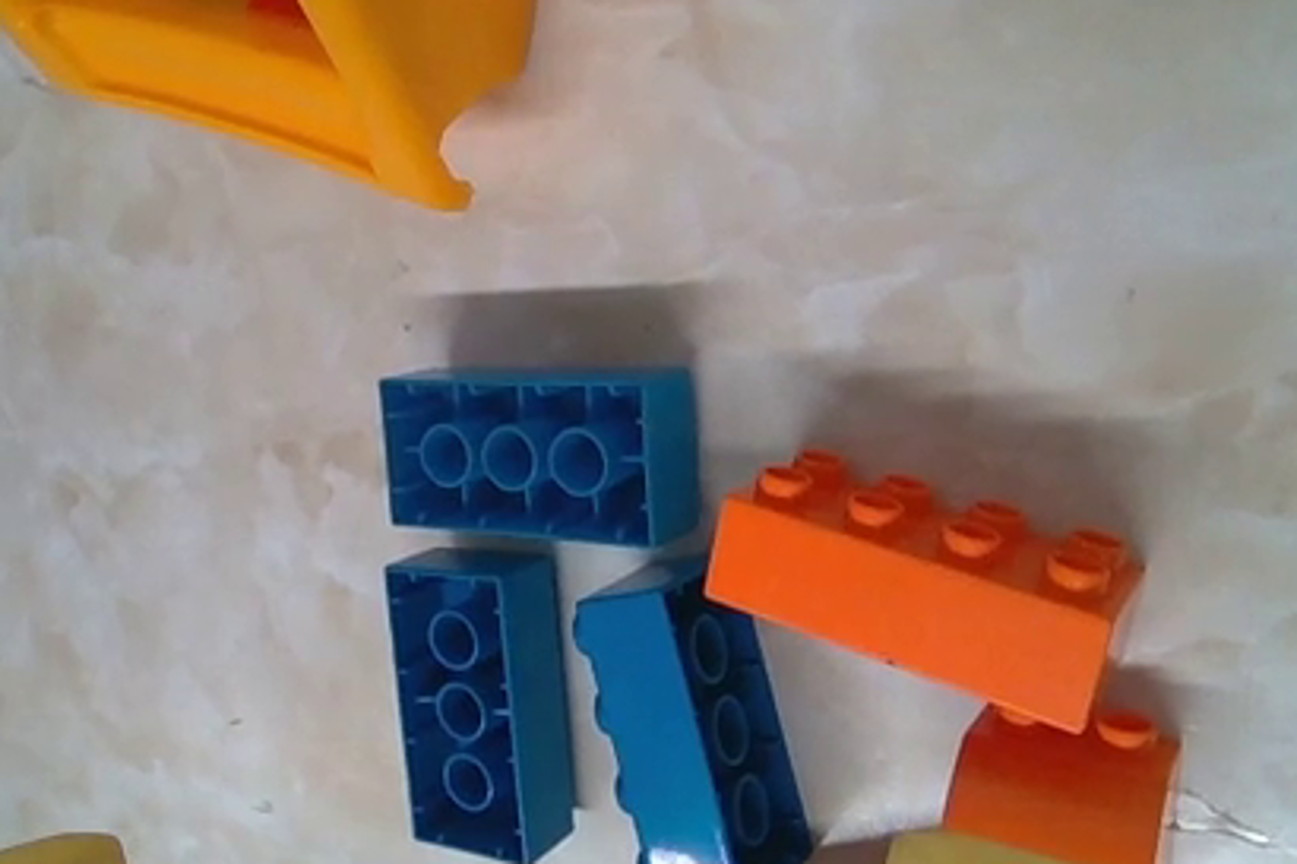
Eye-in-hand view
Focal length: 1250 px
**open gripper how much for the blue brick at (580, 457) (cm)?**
3.3 cm

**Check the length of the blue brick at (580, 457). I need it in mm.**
67 mm

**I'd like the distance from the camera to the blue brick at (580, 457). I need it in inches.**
9.6 in

